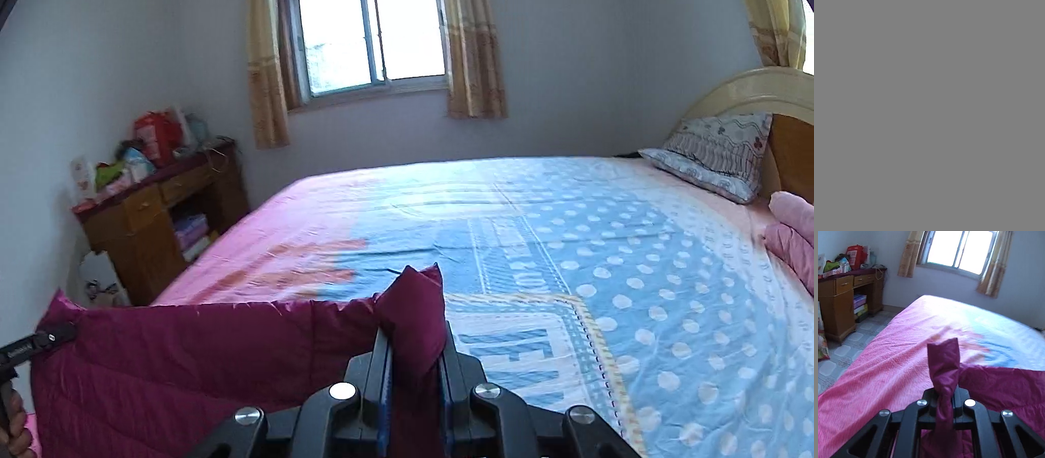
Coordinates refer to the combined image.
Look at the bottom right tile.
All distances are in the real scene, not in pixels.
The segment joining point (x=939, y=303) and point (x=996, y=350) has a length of 59.6 centimeters.
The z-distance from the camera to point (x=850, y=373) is 26.2 centimeters.
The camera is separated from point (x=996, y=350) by 48.6 centimeters.
